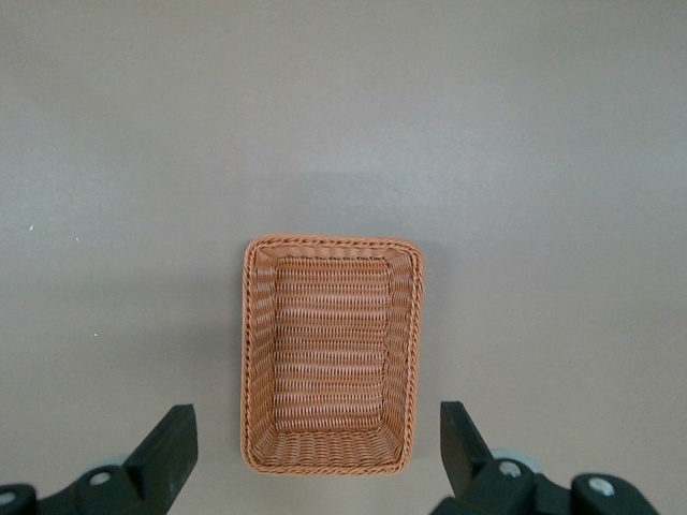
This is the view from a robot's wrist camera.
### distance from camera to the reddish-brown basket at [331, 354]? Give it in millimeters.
630 mm or so.

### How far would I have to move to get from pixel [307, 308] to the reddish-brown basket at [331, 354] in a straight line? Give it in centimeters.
The distance is about 7.9 cm.

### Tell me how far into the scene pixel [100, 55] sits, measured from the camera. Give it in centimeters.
About 57.8 cm.

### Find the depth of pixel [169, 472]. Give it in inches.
Depth: 4.9 in.

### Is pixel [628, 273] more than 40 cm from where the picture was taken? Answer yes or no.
yes

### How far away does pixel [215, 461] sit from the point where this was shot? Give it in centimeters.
Looks like 63.6 cm.

